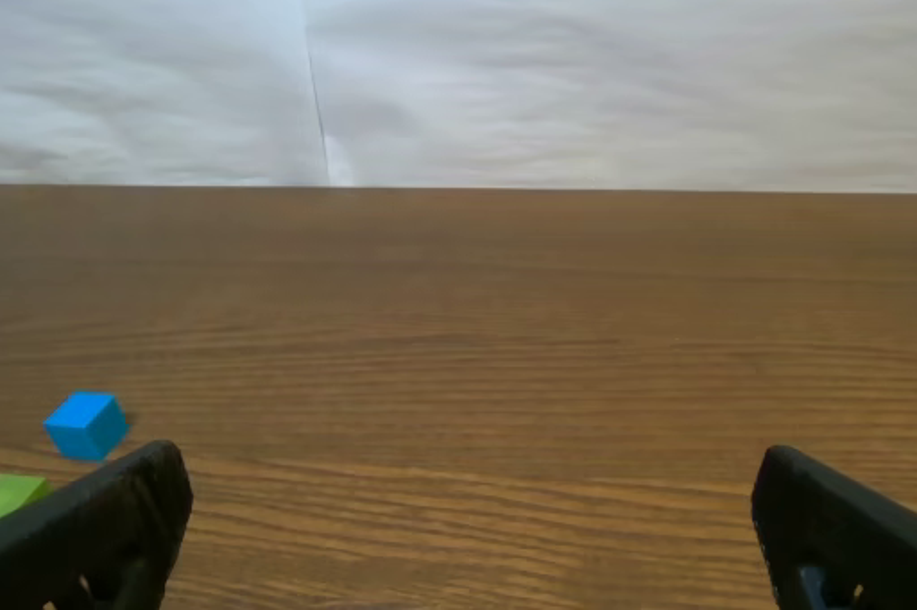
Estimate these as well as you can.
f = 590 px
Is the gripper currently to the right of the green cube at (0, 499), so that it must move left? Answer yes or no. Yes
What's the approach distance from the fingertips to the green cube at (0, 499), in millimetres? 118 millimetres
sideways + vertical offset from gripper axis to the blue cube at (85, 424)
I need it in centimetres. 21.3 centimetres left, then 14.1 centimetres down
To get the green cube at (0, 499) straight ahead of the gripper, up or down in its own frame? Down
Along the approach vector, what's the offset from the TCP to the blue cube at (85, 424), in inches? 6.7 inches
